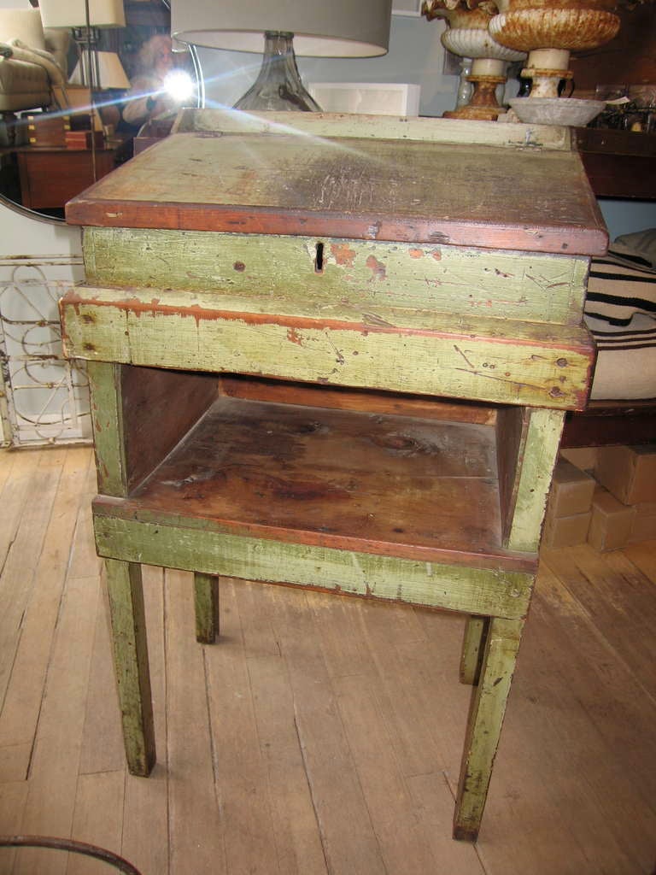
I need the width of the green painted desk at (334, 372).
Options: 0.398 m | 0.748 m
0.748 m

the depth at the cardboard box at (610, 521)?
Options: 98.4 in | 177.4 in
98.4 in

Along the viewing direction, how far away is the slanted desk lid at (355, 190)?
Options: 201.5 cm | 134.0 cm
134.0 cm

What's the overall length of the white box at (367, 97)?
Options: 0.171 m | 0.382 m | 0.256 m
0.256 m

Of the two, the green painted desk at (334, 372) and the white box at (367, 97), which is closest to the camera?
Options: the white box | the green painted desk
the green painted desk

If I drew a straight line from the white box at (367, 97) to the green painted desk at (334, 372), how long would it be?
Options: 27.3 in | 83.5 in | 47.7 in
47.7 in

